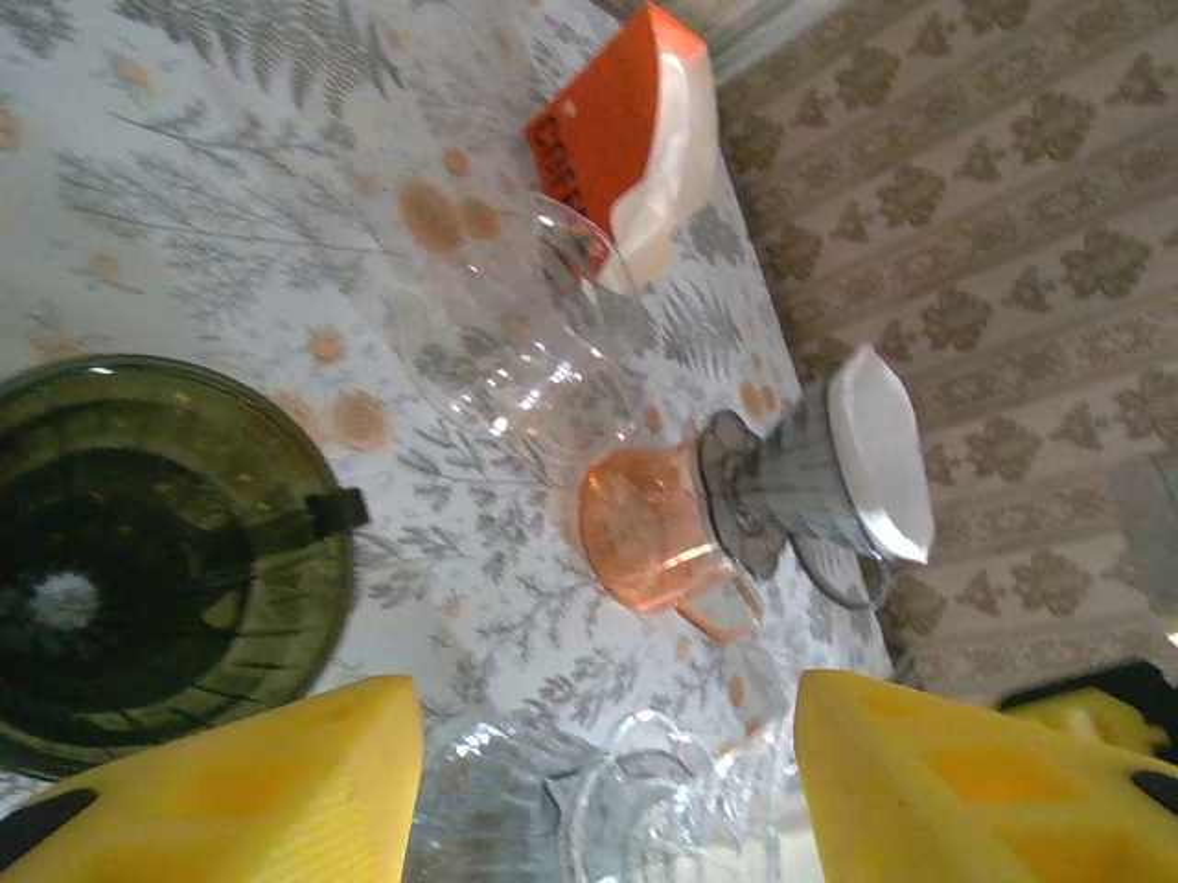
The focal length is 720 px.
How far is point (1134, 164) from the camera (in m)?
0.637
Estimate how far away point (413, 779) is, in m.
0.091
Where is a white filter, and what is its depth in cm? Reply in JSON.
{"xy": [873, 418], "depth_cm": 34.0}
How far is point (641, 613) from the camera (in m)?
0.451
